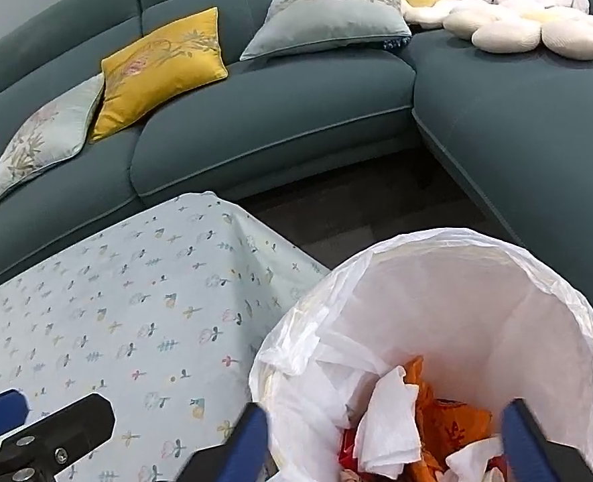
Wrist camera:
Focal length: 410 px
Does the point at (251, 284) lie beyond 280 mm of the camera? yes
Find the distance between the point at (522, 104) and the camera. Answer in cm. 62.0 cm
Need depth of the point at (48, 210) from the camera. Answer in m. 0.943 m
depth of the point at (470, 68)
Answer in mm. 781 mm
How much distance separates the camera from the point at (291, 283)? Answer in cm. 57.3 cm
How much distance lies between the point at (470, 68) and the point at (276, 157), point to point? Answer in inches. 18.8 in
